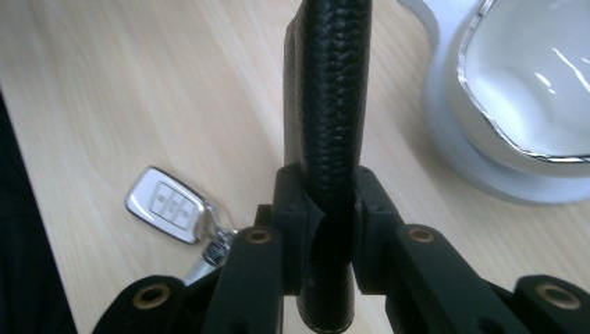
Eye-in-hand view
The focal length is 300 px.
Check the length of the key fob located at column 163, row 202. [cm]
6.4 cm.
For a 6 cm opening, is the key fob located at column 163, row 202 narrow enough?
Yes.
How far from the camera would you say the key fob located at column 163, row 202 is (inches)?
8.8 in.
